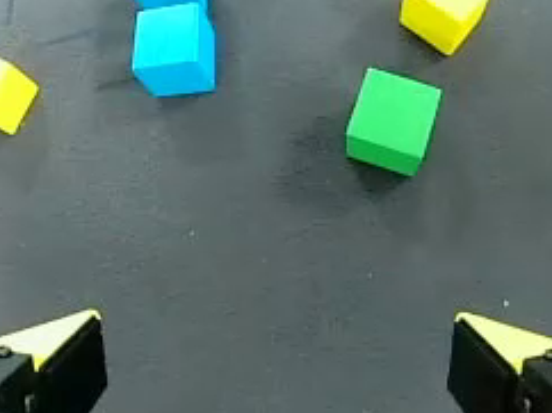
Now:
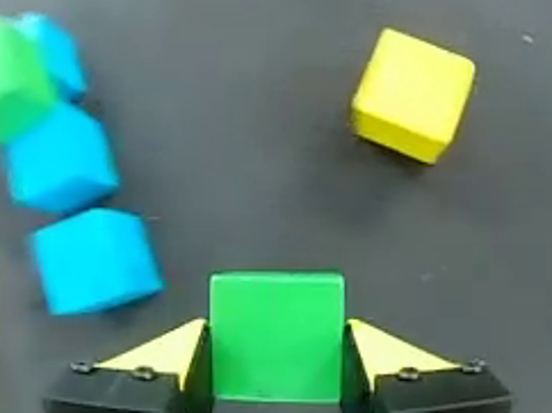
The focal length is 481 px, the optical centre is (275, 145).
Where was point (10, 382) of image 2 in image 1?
[45, 147]
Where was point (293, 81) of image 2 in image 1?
out of view
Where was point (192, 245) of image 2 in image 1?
[251, 65]
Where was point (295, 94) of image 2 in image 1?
out of view
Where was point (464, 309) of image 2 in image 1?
[450, 174]
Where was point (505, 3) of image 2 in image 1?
out of view
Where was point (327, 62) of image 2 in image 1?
out of view
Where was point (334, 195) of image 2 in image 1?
[371, 58]
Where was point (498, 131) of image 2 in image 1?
[509, 55]
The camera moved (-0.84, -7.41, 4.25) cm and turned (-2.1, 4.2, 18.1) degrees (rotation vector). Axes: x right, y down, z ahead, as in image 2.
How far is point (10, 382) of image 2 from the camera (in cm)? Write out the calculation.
Same point in image 1: (45, 147)
Lens distortion: too large to triangulate
Estimated depth ~ 17.2 cm
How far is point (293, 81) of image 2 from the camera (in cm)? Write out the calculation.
Same point in image 1: out of view, so can't triangulate
Estimated depth ~ 18.4 cm
